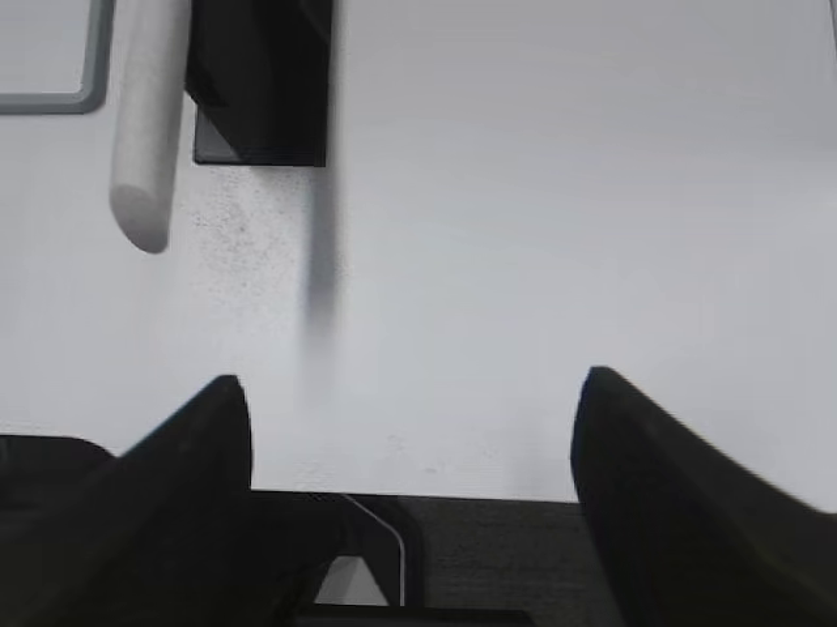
Q: How much more forward travel do the fingers need to be level with the handle? [centimetres]
A: 14.2 centimeters
Q: Check: the handle lies to the left of the end effector? (Y/N)
A: Y
Q: In the end effector frame, what up/down move lines me up with the handle? [centimetres]
A: 3.2 centimeters up
